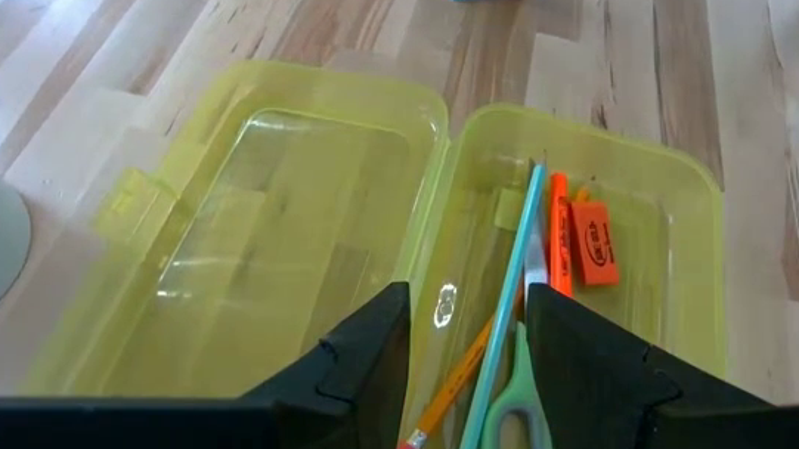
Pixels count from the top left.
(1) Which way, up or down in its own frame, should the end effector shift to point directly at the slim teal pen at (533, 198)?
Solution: down
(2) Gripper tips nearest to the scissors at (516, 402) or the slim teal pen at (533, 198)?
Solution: scissors
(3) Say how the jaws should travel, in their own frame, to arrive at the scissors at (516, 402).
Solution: right by 2.6 cm; down by 9.1 cm; forward by 7.6 cm
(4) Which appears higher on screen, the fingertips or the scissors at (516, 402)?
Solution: the fingertips
